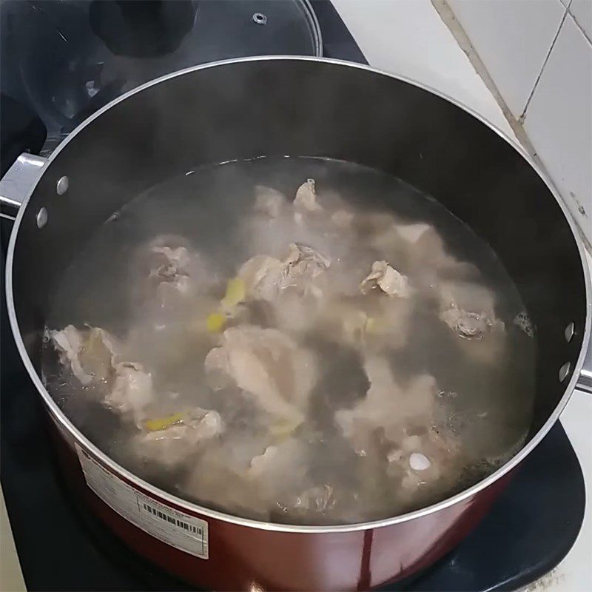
- how far away is the white label sticker on pot at pixel x=146, y=510 from the camera in this shot
Use inches.
- 22.0 in.
- How far is it from the white label sticker on pot at pixel x=146, y=510 over to the chunk of meat at pixel x=266, y=369? Use inches.
- 5.2 in.
- How much distance separates the camera from the chunk of meat at pixel x=266, y=369? Use inches.
- 26.2 in.
- I need the actual distance from the surface at x=131, y=122 to the surface at x=237, y=176, not the on-screen one. Use inches.
- 3.6 in.
- I'd like the distance from the camera to the surface at x=417, y=293. Use inches.
- 28.1 in.
- i need the depth for the surface at x=204, y=280
Use inches.
- 28.0 in.
- How much distance lies between the surface at x=204, y=280 and the surface at x=417, y=293, point to point? Use inches.
- 4.8 in.
- Let me know the depth of the surface at x=131, y=122. Use inches.
- 27.6 in.
